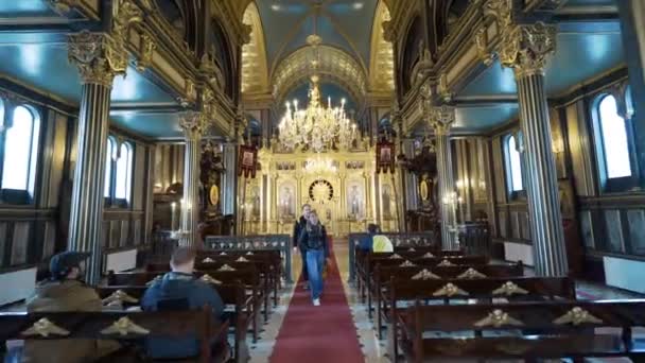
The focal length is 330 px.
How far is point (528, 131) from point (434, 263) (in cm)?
253

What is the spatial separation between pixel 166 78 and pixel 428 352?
25.4 ft

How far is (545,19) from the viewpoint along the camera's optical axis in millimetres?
5160

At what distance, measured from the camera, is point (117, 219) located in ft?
37.7

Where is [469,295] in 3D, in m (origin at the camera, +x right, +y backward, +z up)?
(1.55, -3.51, -1.20)

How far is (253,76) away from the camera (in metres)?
23.1

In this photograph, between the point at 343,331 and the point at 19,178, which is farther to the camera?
the point at 19,178

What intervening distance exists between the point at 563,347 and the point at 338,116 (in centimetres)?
1122

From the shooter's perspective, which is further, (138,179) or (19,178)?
(138,179)

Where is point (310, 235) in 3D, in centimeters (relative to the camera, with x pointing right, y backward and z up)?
(-23, -630, -101)

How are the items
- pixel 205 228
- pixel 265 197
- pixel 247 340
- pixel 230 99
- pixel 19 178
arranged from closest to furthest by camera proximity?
pixel 247 340
pixel 19 178
pixel 205 228
pixel 230 99
pixel 265 197

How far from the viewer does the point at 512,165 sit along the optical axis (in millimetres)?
11945

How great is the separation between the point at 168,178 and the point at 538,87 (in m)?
14.6

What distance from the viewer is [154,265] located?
508 centimetres

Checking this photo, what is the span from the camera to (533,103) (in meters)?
5.14

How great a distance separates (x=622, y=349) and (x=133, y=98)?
1012 cm

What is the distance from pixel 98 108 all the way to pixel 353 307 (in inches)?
212

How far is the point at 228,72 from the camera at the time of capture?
13.7 m

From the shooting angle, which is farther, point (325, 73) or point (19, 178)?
point (325, 73)

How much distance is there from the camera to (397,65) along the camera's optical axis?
537 inches

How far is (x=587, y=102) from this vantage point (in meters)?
8.33

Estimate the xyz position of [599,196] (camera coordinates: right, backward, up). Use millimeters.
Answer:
(6628, -7973, -367)

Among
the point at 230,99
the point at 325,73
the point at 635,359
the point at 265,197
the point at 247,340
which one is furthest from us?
the point at 325,73
